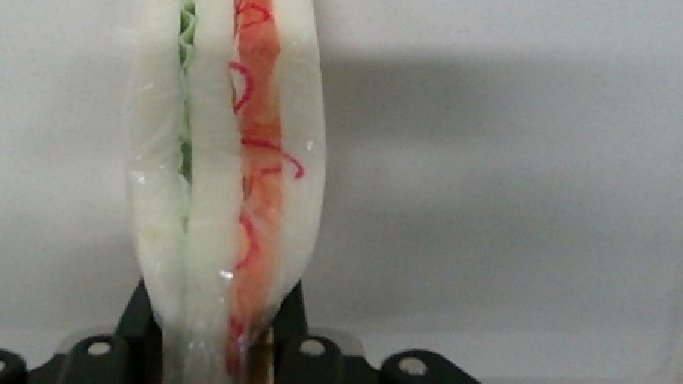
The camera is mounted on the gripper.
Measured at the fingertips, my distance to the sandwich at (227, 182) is 44 millimetres.
